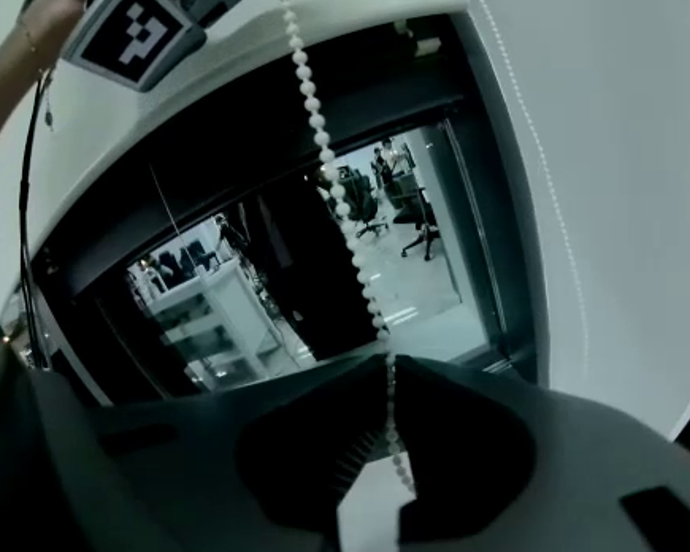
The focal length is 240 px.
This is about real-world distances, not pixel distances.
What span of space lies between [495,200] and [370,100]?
0.777ft

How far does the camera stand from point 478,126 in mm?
254

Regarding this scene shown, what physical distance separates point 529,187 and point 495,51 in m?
0.173

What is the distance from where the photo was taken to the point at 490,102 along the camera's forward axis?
209 millimetres

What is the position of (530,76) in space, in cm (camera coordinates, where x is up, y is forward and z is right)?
(20.7, 15.1, 18.9)

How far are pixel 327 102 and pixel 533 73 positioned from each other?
246 millimetres

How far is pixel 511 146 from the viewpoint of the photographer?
0.724 feet

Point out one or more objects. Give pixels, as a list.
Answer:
- white desk (205,305)
- window (276,237)

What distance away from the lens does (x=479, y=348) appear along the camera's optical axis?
0.626 metres

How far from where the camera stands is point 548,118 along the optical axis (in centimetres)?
16.3

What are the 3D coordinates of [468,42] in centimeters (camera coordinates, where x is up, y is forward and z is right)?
(27.9, 18.0, 13.8)

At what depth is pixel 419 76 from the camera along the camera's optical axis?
23.3 cm

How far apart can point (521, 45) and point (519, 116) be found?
82 millimetres

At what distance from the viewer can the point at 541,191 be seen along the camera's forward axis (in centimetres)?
21.9

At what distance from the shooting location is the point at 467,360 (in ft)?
2.034
